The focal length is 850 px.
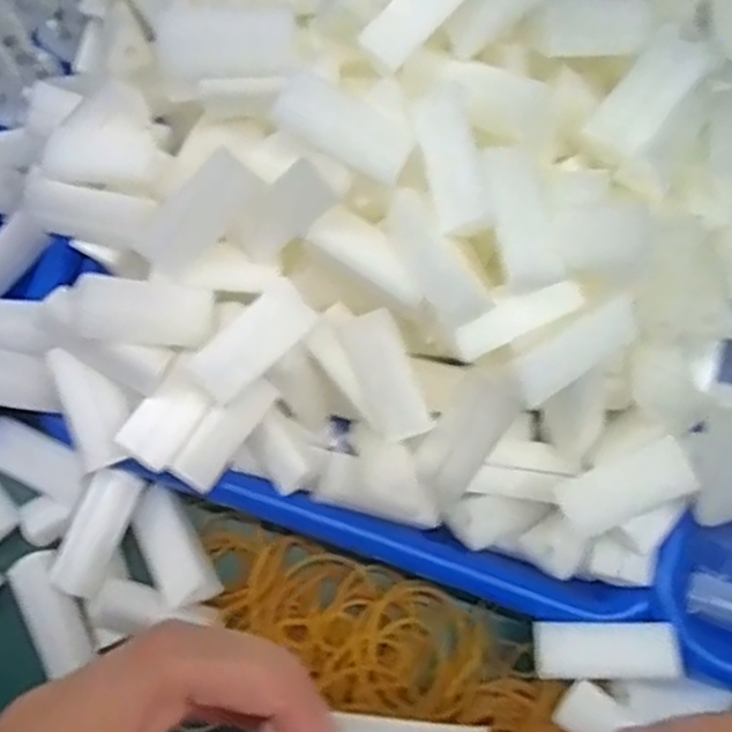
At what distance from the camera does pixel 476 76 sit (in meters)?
0.28

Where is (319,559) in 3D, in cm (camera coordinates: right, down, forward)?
(-1.8, 7.4, 33.0)

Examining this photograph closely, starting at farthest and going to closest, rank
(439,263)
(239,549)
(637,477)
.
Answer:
1. (239,549)
2. (637,477)
3. (439,263)

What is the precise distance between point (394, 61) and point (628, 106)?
8.0cm

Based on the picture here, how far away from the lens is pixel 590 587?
324 millimetres

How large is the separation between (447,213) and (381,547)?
5.01 inches

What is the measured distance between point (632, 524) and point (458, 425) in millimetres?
70

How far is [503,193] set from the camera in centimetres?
26.3

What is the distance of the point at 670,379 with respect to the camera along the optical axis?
0.30m

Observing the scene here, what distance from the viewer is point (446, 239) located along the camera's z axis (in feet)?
0.89

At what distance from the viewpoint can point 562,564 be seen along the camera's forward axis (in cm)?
31.0

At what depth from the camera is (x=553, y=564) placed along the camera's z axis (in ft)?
1.02

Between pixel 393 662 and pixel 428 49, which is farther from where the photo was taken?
pixel 393 662

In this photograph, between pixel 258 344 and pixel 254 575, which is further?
pixel 254 575

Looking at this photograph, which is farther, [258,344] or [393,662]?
[393,662]

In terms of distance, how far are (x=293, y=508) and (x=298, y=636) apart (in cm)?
4.7

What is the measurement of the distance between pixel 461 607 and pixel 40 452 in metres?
0.17

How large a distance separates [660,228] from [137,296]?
16.9cm

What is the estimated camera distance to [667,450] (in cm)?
29.7

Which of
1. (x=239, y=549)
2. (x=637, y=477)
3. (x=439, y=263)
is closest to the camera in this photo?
(x=439, y=263)

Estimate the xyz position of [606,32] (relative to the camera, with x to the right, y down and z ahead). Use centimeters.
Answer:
(8.2, -11.4, 29.6)

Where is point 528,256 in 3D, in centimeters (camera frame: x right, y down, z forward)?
(4.9, -3.3, 26.5)

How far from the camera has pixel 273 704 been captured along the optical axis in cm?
19.6
